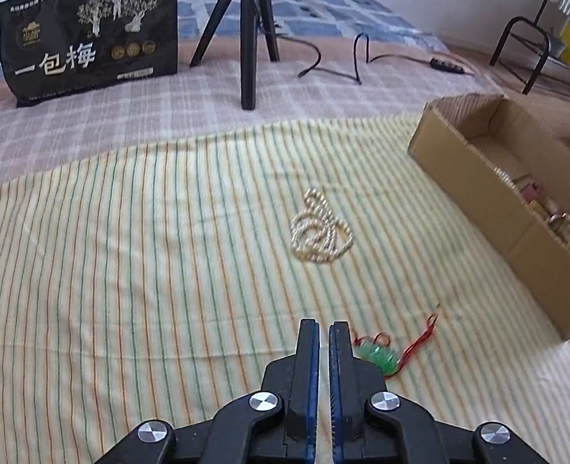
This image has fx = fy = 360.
1. Is it the spot at 64,442 or the spot at 219,245 that's farther from the camera?
[A] the spot at 219,245
[B] the spot at 64,442
[A] the spot at 219,245
2. Find the distance between the spot at 478,86 and the camera.
[A] 0.519 meters
[B] 1.074 meters
[C] 2.222 meters
[D] 0.251 meters
[A] 0.519 meters
3. Depth reading at the spot at 231,172?
[A] 0.208 meters
[B] 0.297 meters
[C] 0.146 meters
[D] 0.423 meters
[B] 0.297 meters
4. How far into the scene is the spot at 449,169, counting from the camera?
[A] 0.186 meters
[B] 0.478 meters
[C] 0.116 meters
[D] 0.298 meters
[D] 0.298 meters
5. How far off is the spot at 544,153 from whoever took this picture?
[A] 0.336 meters
[B] 0.113 meters
[C] 0.162 meters
[D] 0.234 meters
[A] 0.336 meters
6. Distance of the spot at 218,368 from the lens?
[A] 0.104 meters
[B] 0.368 meters
[C] 0.691 meters
[D] 0.196 meters
[D] 0.196 meters
7. The spot at 449,169 is how far from the spot at 478,86?
[A] 0.224 meters
[B] 0.350 meters
[B] 0.350 meters
8. The spot at 218,368 to the spot at 219,245, how far?
[A] 0.009 meters
[B] 0.019 meters
[C] 0.041 meters
[D] 0.089 meters
[D] 0.089 meters
